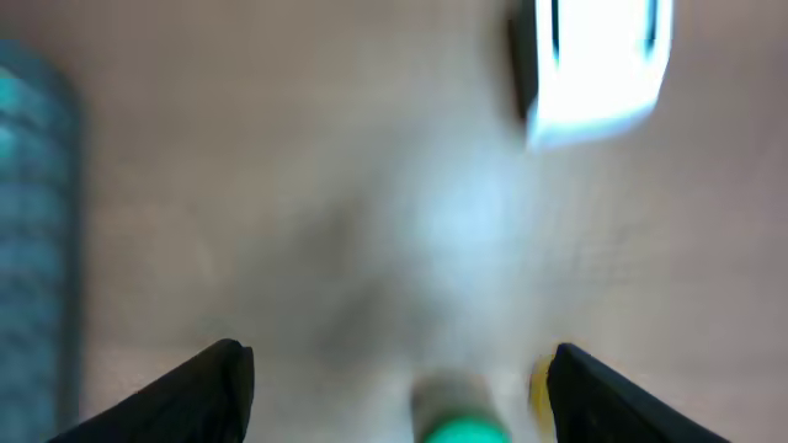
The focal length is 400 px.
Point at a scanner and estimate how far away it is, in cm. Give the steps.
Pixel: (596, 62)
Edge pixels: (515, 75), (664, 75)
Span in pixels = 664 - 515 = 149 px
Real span ≈ 10.4 cm
Depth = focal length · real span / span in pixels = 400 · 10.4 / 149 = 27.9 cm
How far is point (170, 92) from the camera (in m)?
0.332
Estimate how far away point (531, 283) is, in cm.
32.8
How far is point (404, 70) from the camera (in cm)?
33.1
